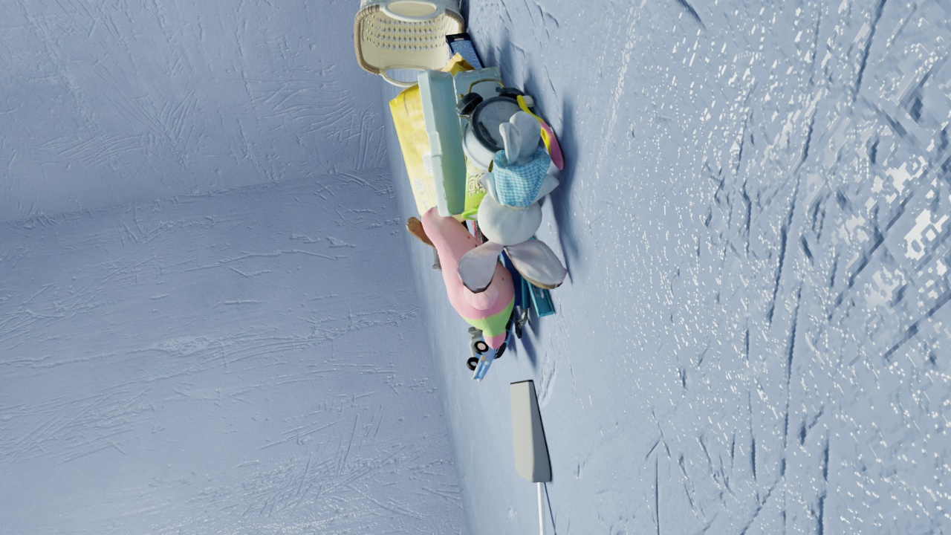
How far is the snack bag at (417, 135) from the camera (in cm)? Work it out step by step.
Edge pixels: (460, 56), (418, 213)
Real size ≈ 24.7 cm
Size in pixels = √((460 - 418)² + (213 - 56)²) = 163 px
Focal length ≈ 680 px
Depth = focal length · real size / size in pixels = 680 · 24.7 / 163 = 103.0 cm
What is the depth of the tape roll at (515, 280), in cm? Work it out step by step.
Edge pixels: (503, 250), (520, 304)
Real size ≈ 9.2 cm
Size in pixels = √((520 - 503)² + (304 - 250)²) = 57 px
Depth = focal length · real size / size in pixels = 680 · 9.2 / 57 = 109.8 cm
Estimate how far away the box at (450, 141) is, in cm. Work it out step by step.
Edge pixels: (433, 69), (455, 215)
Real size ≈ 20.4 cm
Size in pixels = √((455 - 433)² + (215 - 69)²) = 148 px
Depth = focal length · real size / size in pixels = 680 · 20.4 / 148 = 93.7 cm
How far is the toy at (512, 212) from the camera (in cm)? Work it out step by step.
Edge pixels: (521, 111), (529, 283)
Real size ≈ 19.6 cm
Size in pixels = √((529 - 521)² + (283 - 111)²) = 172 px
Depth = focal length · real size / size in pixels = 680 · 19.6 / 172 = 77.5 cm
